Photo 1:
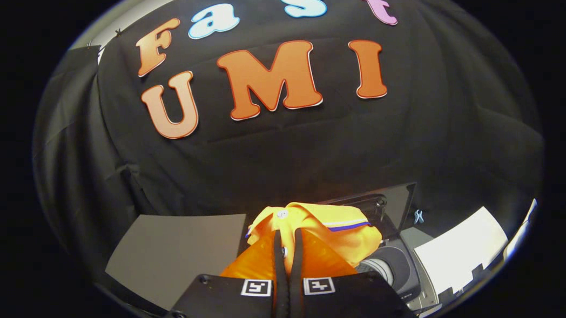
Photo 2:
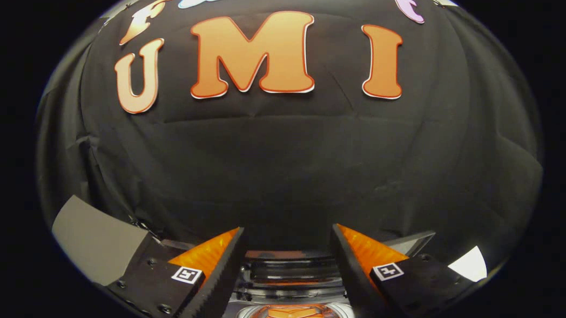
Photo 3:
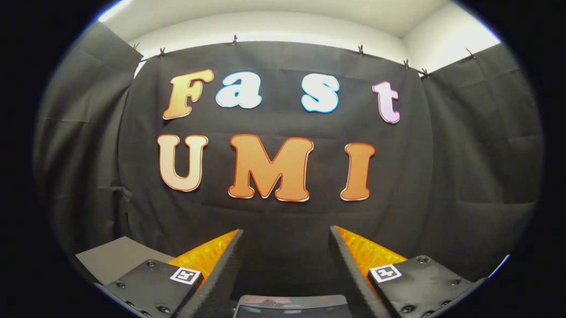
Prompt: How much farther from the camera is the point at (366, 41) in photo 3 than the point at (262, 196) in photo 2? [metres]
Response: 0.202

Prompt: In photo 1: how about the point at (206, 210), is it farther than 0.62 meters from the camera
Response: Yes

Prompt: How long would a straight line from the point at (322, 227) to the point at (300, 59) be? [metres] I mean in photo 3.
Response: 0.949

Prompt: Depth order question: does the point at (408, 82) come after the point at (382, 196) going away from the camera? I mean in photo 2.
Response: No

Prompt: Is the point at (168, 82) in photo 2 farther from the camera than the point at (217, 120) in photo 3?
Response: No

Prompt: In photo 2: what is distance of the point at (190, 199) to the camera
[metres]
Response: 0.621

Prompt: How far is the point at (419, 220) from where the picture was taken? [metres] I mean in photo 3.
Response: 0.769

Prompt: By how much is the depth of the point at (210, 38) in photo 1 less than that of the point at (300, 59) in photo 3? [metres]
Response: 0.279

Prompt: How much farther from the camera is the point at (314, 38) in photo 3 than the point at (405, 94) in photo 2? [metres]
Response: 0.343

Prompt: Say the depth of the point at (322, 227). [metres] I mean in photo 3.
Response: 0.738

